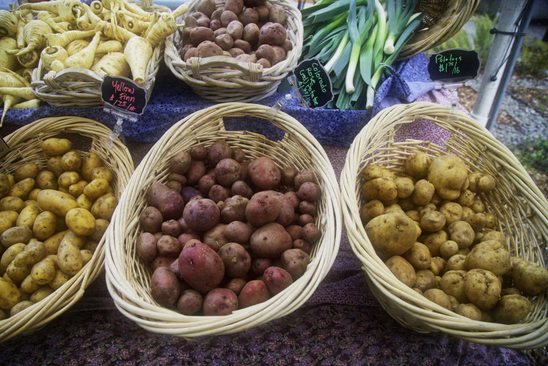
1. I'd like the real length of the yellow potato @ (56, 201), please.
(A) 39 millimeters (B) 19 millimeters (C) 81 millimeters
(C) 81 millimeters
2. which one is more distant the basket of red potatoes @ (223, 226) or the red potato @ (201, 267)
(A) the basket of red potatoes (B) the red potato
(A) the basket of red potatoes
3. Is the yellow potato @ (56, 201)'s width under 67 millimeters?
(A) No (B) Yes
(B) Yes
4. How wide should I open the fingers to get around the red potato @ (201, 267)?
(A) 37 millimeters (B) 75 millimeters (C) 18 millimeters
(B) 75 millimeters
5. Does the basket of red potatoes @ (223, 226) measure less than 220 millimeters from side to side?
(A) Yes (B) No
(B) No
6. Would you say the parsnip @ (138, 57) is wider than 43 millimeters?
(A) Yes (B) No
(A) Yes
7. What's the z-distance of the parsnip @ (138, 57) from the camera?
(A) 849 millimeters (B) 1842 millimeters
(A) 849 millimeters
